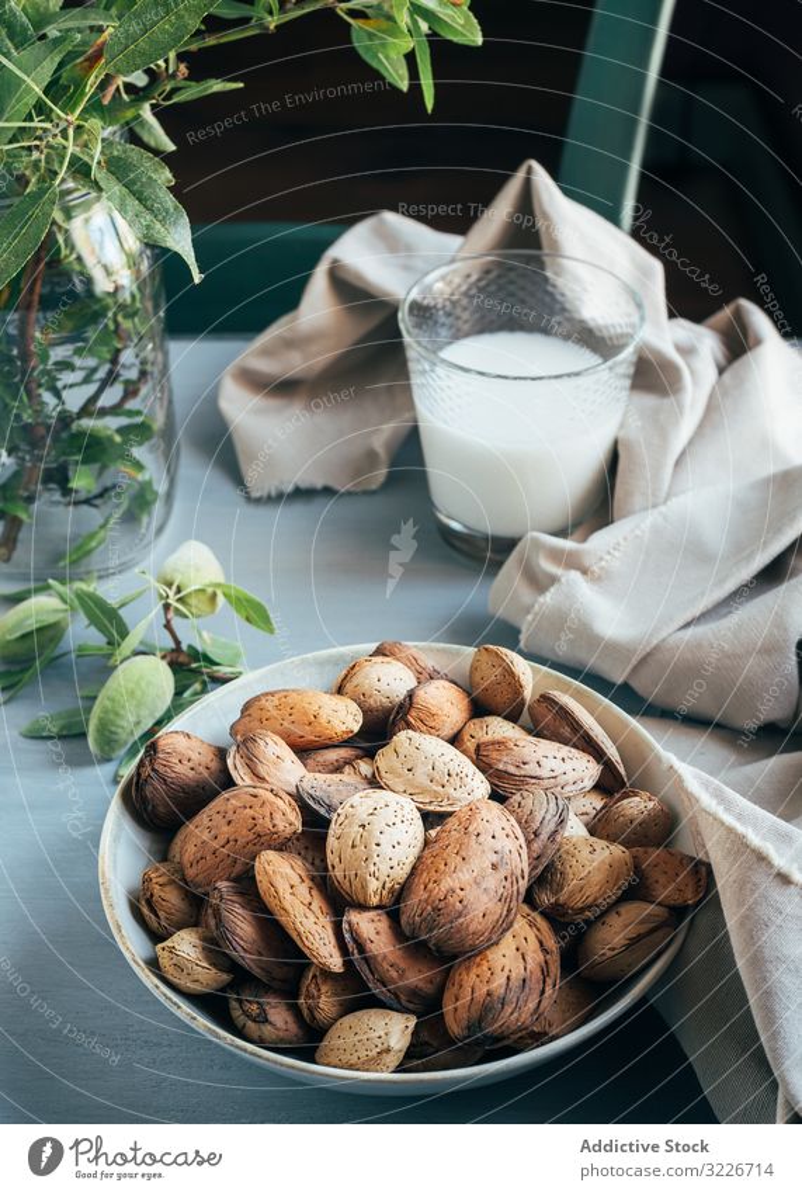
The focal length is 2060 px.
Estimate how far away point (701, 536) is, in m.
0.677
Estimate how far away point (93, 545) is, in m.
0.700
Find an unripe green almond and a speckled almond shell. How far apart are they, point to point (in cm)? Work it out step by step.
Unripe green almond: at (129, 704), depth ≈ 61.8 cm
Speckled almond shell: at (467, 881), depth ≈ 50.0 cm
Difference across the image ≈ 10.4 cm
Depth difference = 61.8 − 50.0 = 11.8 cm
Straight-line distance = √(difference across the image² + depth difference²) = √(10.4² + 11.8²) = 15.7 cm
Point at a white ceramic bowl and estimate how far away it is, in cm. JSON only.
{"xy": [214, 1015], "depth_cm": 51.9}
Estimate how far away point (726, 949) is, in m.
0.535
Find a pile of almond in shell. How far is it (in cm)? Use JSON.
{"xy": [406, 866], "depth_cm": 51.4}
